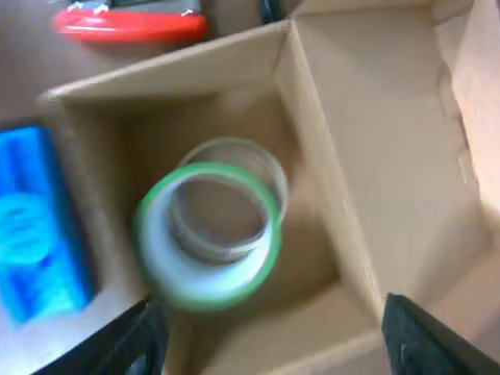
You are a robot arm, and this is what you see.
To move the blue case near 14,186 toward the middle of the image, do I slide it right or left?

Right

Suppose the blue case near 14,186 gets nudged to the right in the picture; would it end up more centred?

Yes

